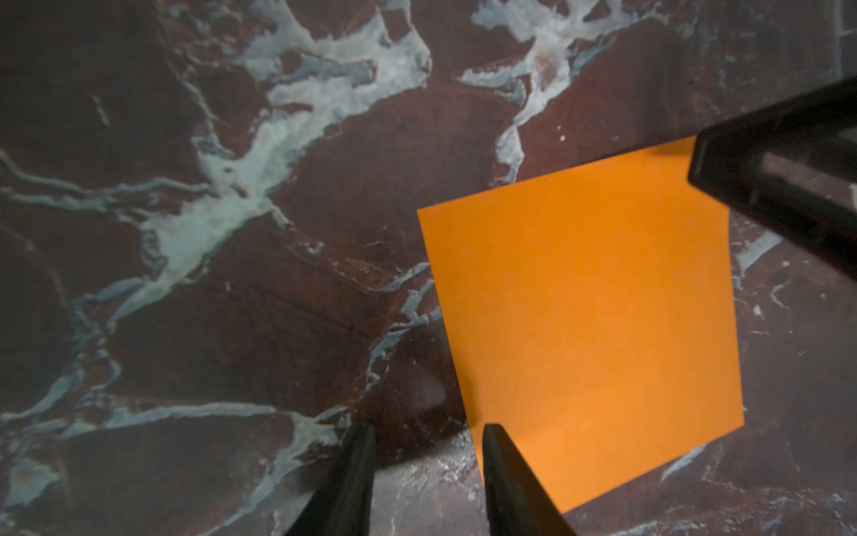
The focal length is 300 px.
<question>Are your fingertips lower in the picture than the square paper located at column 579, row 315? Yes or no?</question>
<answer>Yes.</answer>
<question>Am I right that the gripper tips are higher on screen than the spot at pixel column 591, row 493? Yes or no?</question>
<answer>Yes.</answer>
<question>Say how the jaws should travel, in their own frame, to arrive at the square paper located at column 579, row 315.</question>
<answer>Right by 5.5 cm; up by 2.4 cm; forward by 2.8 cm.</answer>
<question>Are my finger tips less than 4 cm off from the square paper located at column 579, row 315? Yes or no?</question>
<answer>No.</answer>
